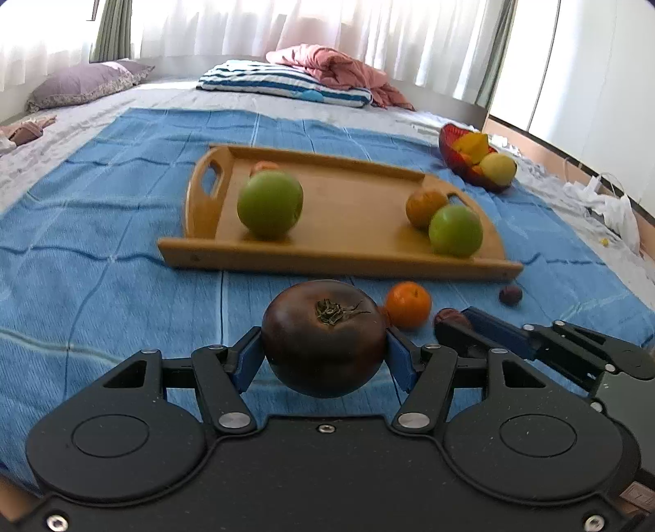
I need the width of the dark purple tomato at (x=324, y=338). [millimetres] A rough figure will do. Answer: 56 mm
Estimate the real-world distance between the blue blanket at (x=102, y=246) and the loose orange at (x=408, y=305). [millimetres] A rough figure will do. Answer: Estimated: 272 mm.
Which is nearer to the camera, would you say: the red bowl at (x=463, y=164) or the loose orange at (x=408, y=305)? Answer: Looks like the loose orange.
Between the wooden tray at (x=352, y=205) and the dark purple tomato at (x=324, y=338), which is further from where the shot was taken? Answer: The wooden tray is more distant.
